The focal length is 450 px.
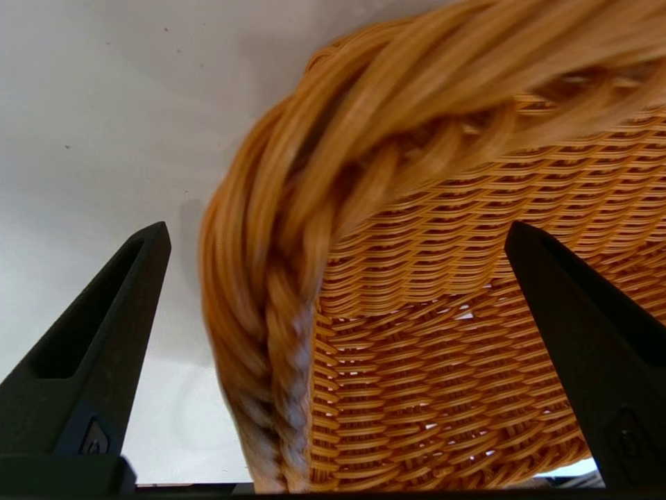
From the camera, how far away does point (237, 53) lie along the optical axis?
0.416ft

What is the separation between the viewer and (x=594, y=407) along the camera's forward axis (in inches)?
3.57

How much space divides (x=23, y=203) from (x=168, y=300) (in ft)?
0.221

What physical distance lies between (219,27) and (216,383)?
182 millimetres

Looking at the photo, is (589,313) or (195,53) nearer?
(589,313)

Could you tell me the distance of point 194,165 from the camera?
0.480ft

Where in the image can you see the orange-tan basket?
(291, 229)

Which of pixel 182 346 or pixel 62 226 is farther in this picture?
pixel 182 346

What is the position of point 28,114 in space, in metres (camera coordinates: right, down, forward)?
(-0.083, -0.037, 0.118)

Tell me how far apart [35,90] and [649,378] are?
0.151 metres

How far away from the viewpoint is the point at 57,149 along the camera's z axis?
4.98 inches

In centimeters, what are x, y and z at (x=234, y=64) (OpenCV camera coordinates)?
(-2.9, -5.3, 12.8)

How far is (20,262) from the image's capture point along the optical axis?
0.147 m

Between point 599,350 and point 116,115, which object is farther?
point 116,115

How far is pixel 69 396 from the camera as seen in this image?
0.068m

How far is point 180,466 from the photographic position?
29.4 centimetres

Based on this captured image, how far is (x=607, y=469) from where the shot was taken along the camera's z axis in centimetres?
8.8

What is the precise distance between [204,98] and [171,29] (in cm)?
2.1
